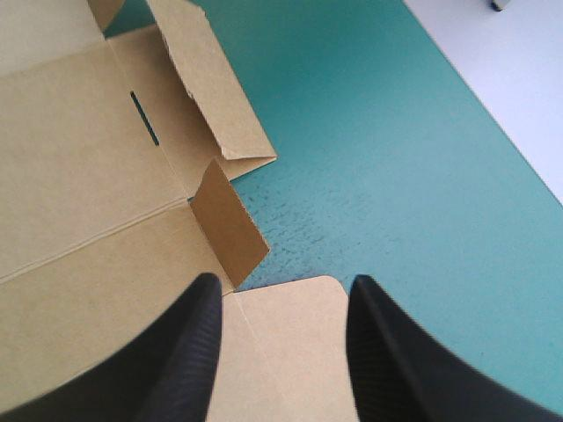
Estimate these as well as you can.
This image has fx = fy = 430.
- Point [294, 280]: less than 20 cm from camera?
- no
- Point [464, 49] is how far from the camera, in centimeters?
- about 58 cm
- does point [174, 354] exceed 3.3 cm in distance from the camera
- yes
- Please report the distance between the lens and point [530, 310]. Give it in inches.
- about 19 in
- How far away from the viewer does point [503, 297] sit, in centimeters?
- about 48 cm
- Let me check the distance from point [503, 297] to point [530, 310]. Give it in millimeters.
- about 36 mm
